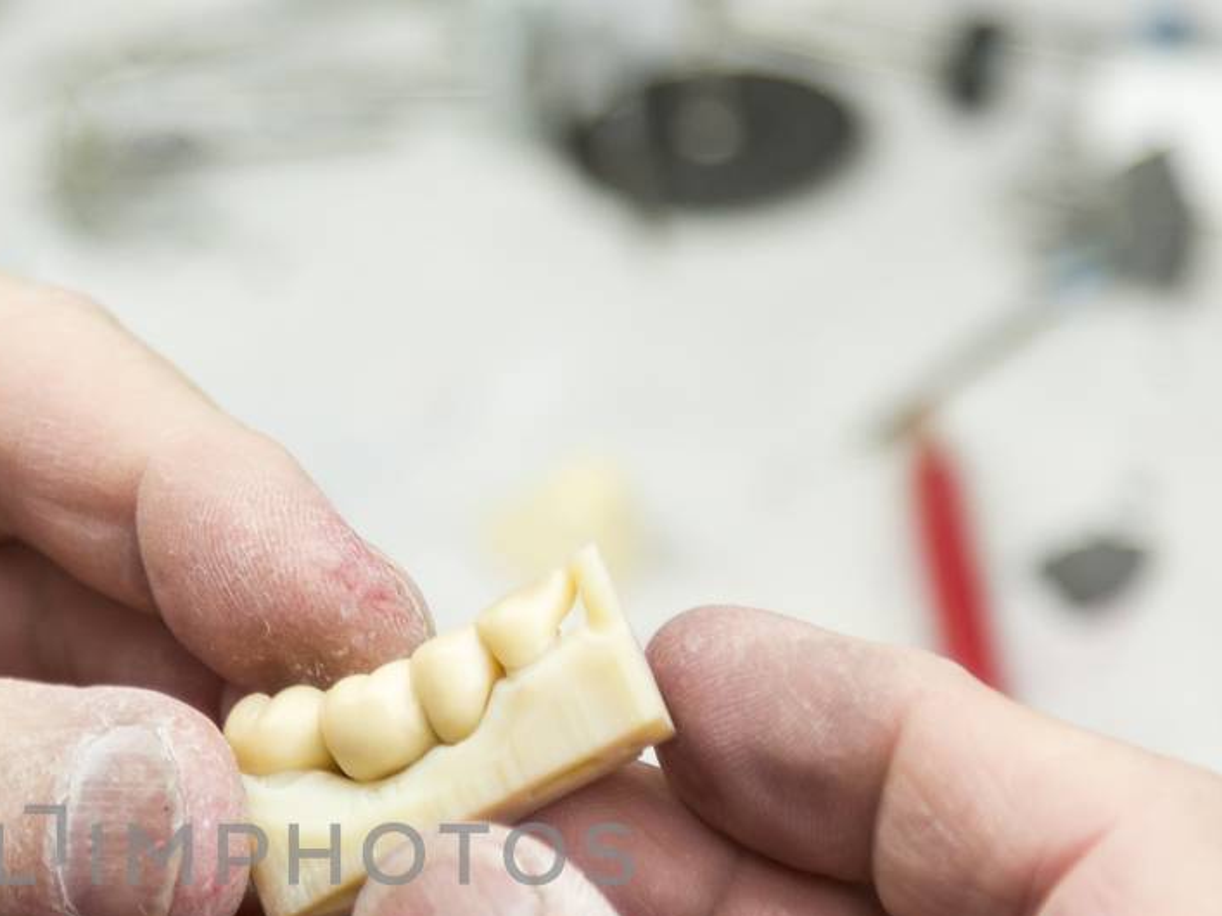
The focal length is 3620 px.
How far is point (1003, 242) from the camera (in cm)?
44.2
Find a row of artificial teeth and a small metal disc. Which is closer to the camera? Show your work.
Row of artificial teeth: pixel (403, 695), depth ≈ 28.1 cm
Small metal disc: pixel (714, 139), depth ≈ 45.7 cm
Depths: 28.1 < 45.7
Closer: row of artificial teeth
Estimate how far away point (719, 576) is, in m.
0.402
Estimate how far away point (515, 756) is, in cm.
27.7
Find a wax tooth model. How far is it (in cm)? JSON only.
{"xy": [441, 742], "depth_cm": 28.4}
